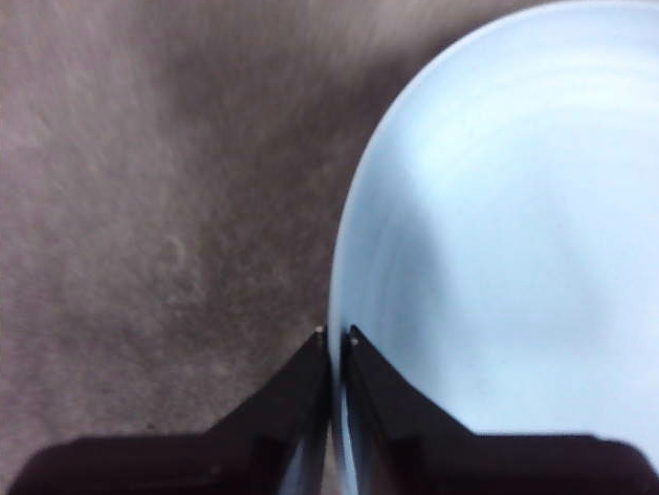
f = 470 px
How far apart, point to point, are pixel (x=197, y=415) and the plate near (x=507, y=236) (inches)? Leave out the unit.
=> 4.8
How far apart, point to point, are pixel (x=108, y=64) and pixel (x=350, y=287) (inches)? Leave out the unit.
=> 4.9
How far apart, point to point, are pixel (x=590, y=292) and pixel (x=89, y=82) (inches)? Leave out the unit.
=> 7.6
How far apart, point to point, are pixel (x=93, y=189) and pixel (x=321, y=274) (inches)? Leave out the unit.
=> 3.4
